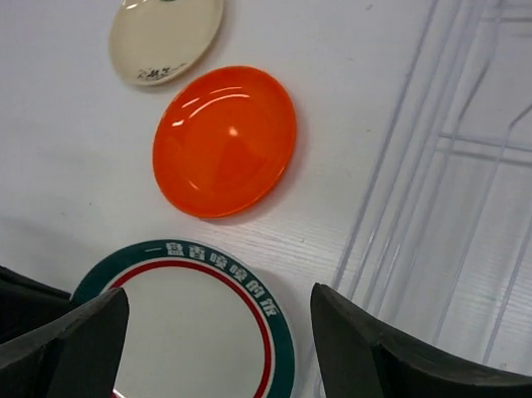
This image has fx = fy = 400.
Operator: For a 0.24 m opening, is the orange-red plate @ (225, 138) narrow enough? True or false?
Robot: true
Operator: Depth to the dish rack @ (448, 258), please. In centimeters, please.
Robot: Estimated at 29.0 cm.
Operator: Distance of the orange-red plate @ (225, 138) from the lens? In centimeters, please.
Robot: It's 38.7 cm away.
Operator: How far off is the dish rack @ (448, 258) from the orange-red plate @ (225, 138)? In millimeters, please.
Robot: Just about 222 mm.
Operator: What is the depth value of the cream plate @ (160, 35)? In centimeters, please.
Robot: It's about 45.3 cm away.
